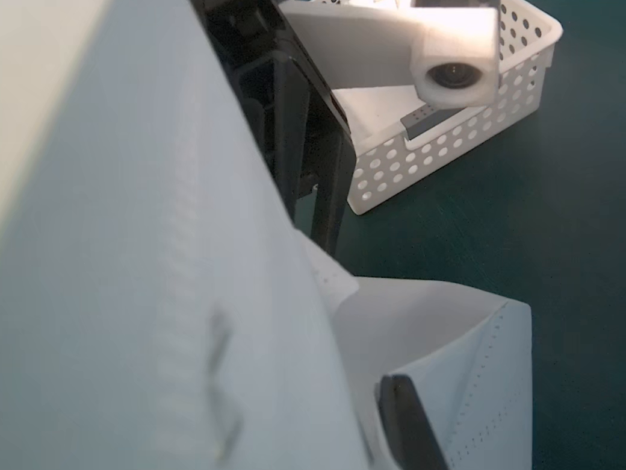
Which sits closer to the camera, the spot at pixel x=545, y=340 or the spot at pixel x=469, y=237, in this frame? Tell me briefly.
The spot at pixel x=545, y=340 is closest.
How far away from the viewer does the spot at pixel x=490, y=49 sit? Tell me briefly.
The depth is 13.9 centimeters.
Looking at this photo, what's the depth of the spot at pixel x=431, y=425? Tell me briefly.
Close to 8.1 centimeters.
